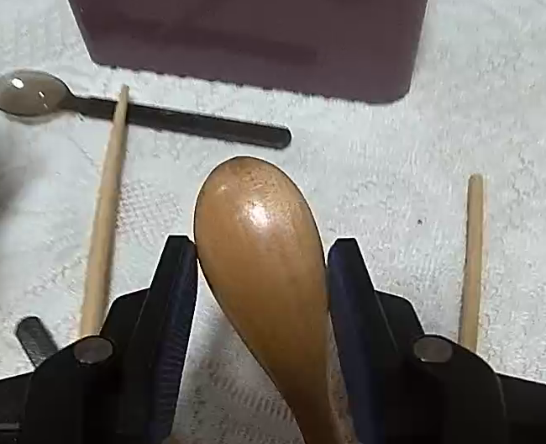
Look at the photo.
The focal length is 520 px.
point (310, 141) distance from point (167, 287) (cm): 14.0
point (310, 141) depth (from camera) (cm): 22.9
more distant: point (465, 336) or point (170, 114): point (170, 114)
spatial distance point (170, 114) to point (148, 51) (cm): 3.9
